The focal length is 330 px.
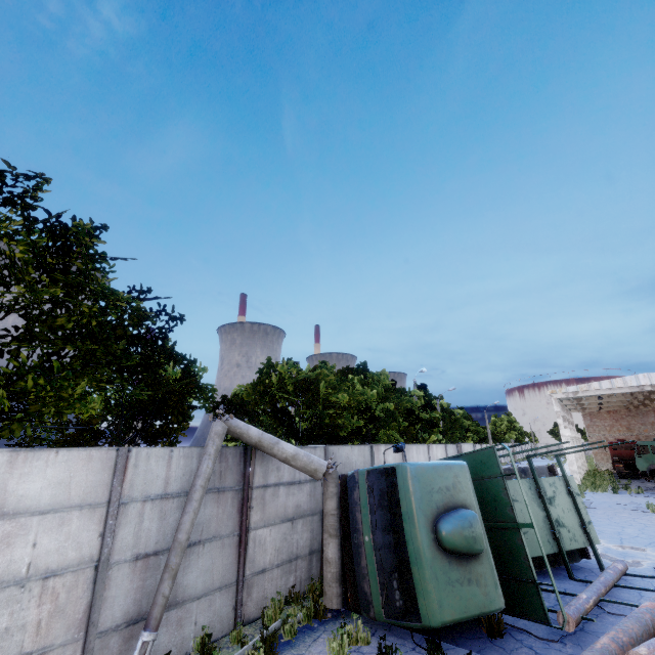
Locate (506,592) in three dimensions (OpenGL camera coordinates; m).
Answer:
(3.90, -5.77, -7.15)

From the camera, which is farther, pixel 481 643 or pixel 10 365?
pixel 10 365

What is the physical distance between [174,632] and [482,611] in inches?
229

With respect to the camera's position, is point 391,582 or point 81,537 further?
point 391,582

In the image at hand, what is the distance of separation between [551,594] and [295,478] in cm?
728

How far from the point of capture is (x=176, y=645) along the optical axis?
612cm

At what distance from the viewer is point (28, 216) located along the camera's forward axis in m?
6.91

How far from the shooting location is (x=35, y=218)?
8906mm

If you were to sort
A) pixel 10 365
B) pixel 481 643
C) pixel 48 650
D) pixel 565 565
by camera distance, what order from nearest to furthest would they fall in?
pixel 48 650 → pixel 481 643 → pixel 565 565 → pixel 10 365

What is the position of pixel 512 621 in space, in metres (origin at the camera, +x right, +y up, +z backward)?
(4.00, -6.38, -7.10)

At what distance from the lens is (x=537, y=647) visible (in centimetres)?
631

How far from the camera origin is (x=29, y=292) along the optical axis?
6297 millimetres

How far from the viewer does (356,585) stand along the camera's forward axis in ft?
25.4

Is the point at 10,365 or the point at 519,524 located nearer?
the point at 519,524

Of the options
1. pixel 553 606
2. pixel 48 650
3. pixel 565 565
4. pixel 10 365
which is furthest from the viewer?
pixel 10 365

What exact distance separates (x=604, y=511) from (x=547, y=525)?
13195 millimetres

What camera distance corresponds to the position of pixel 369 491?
7.73m

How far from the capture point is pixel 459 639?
6.62 m

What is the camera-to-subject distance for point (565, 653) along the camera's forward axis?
6.11m

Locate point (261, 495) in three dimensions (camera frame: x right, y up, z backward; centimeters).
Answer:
(-164, -418, -812)

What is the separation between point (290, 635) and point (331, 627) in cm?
95

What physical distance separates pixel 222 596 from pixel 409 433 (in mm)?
10925

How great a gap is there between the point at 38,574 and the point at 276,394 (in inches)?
378
